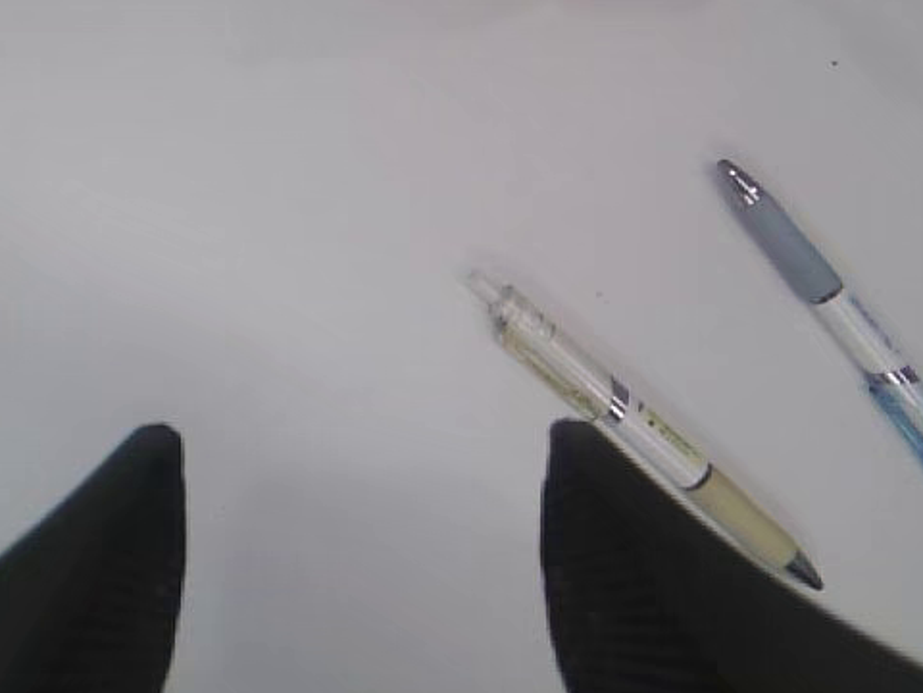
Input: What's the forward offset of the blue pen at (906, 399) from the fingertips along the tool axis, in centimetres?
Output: 17.5 cm ahead.
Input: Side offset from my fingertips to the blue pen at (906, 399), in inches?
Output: 7.1 in to the right, roughly.
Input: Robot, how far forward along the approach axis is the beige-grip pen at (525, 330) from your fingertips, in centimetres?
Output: 16.2 cm forward.
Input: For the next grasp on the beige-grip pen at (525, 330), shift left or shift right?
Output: That's right.
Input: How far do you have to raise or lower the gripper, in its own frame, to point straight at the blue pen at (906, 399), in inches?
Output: The TCP, moving up or down in the tool frame to center on the blue pen at (906, 399), needs to go 3.5 in down.
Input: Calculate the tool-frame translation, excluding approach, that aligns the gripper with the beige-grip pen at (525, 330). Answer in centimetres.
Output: Move 5.1 cm to the right and 5.8 cm down.
